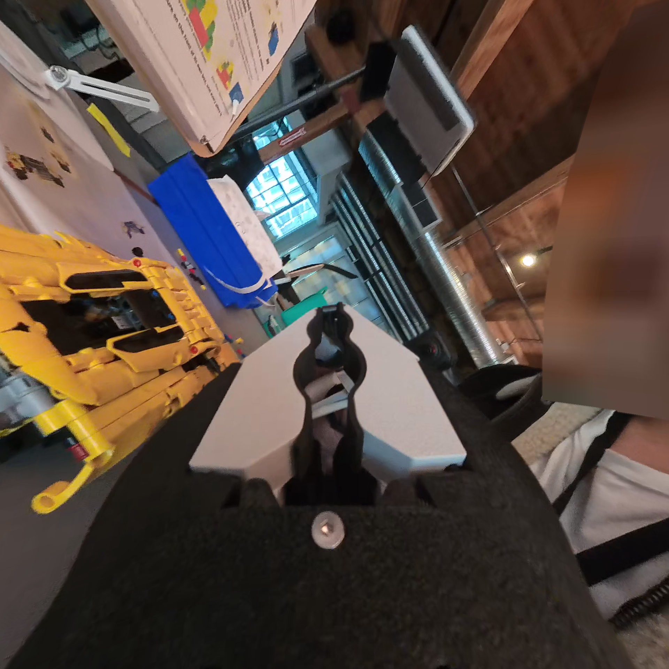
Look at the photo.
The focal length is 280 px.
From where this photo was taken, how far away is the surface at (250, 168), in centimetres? It's about 150.9 cm away.
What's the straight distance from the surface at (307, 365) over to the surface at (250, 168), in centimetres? Around 173.1 cm.
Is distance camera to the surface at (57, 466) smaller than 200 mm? yep
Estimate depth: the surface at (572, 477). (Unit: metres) Looks like 0.247 m.
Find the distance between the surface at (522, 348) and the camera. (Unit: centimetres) It's roughly 416.5 cm from the lens.
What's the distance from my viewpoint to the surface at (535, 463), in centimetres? It's about 27.5 cm away.
